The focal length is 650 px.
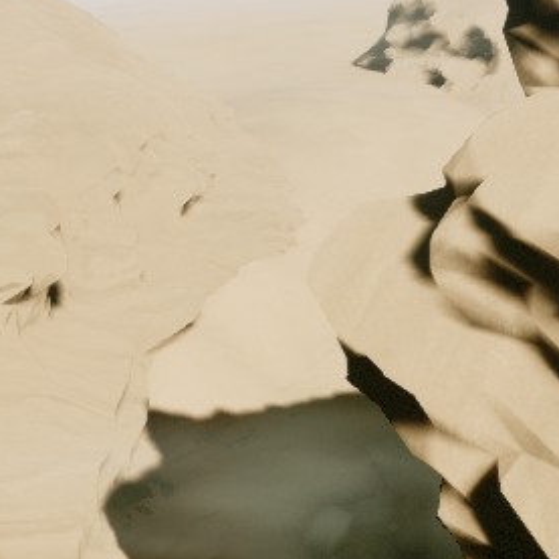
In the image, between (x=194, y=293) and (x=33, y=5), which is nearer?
(x=194, y=293)

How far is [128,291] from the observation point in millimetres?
29086

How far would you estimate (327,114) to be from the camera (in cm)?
6322

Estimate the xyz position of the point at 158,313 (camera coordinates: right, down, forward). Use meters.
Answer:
(-5.24, 1.42, 29.26)

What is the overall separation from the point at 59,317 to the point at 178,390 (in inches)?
273

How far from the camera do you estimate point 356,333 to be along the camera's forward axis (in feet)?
21.7

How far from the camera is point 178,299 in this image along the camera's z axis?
99.2ft

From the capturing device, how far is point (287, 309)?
3659cm

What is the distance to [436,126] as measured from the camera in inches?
2470

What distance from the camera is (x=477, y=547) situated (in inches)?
210

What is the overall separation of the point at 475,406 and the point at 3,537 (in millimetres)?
12398

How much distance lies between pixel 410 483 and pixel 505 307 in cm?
1877

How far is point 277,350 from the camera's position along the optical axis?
34632 millimetres

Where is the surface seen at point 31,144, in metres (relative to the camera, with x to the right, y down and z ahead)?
(-10.21, -5.71, 27.48)

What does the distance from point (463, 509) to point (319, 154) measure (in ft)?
163

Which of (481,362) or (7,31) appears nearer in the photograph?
(481,362)

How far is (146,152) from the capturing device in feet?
113

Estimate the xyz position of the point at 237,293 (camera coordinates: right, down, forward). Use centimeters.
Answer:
(-216, 65, 3512)

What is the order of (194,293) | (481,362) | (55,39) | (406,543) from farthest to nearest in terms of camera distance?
(55,39) > (194,293) > (406,543) > (481,362)

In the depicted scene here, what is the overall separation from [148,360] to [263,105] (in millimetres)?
47836

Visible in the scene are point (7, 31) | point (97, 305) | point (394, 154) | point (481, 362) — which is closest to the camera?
point (481, 362)

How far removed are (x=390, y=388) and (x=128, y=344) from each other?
20.5 m

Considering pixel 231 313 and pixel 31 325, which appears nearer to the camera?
pixel 31 325
